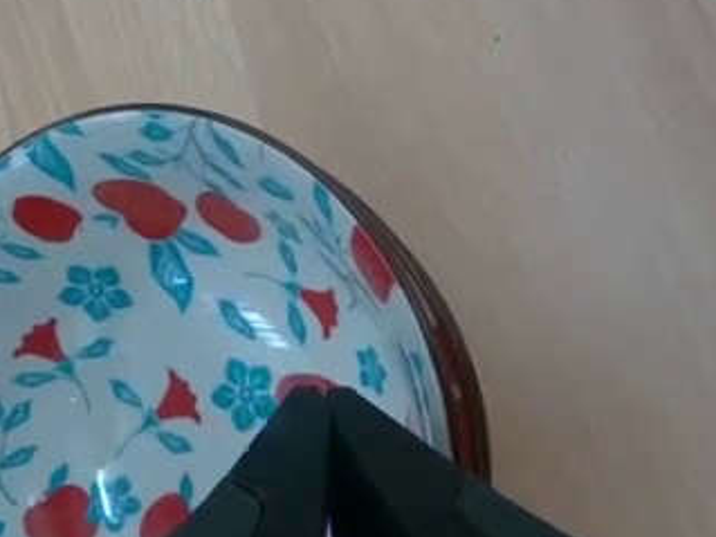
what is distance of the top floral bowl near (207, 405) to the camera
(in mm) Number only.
157
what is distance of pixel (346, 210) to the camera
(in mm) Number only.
108
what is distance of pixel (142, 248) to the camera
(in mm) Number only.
147
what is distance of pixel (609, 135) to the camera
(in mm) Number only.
179
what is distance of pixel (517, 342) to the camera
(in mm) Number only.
178
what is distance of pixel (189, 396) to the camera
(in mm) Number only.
158
